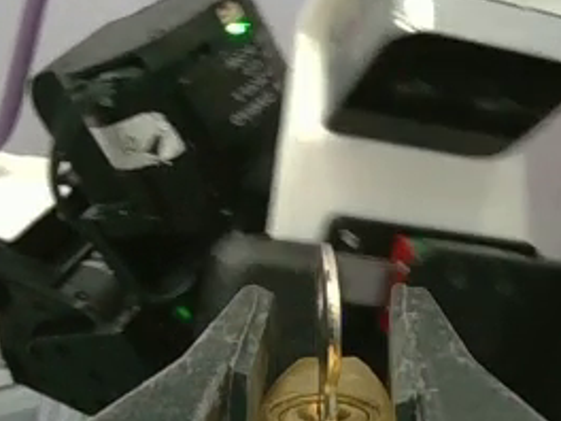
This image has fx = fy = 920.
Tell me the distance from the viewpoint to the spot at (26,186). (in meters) Approximately 0.342 meters.
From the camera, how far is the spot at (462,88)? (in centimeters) 16.6 centimeters from the camera.
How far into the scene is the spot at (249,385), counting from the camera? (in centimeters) About 11.2 centimeters from the camera.
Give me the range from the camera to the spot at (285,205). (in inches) It's 7.3 inches away.
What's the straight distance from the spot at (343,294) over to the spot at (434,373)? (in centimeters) 7.6 centimeters
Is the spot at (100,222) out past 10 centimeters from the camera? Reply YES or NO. YES
